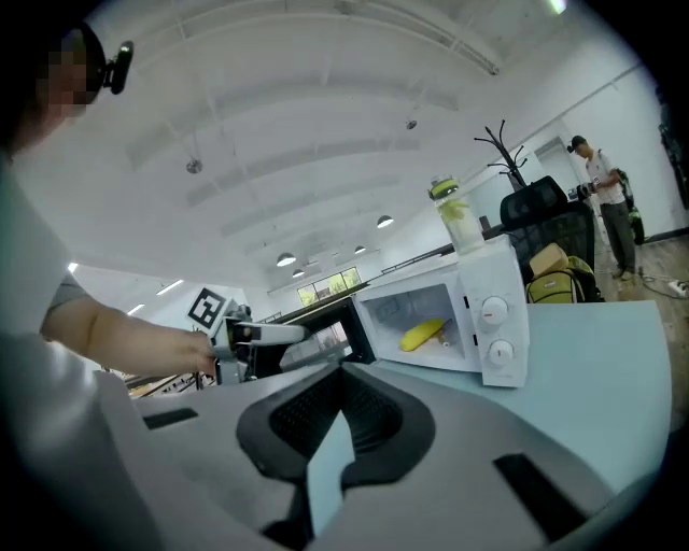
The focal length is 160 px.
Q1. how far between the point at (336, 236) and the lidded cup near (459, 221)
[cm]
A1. 629 cm

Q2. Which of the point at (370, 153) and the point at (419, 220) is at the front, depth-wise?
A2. the point at (370, 153)

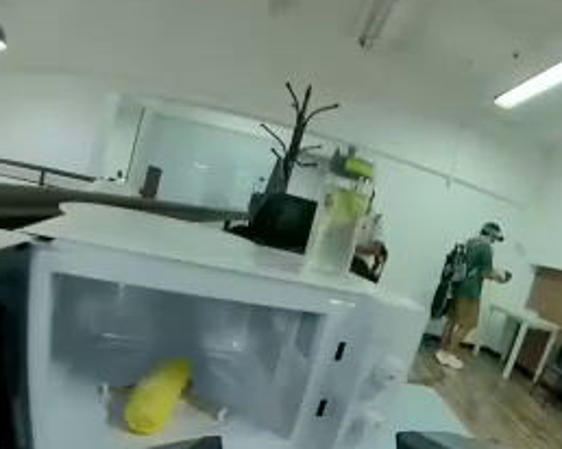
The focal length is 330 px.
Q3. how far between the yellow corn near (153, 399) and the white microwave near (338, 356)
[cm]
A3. 22 cm

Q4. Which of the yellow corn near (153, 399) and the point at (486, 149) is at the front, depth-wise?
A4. the yellow corn near (153, 399)

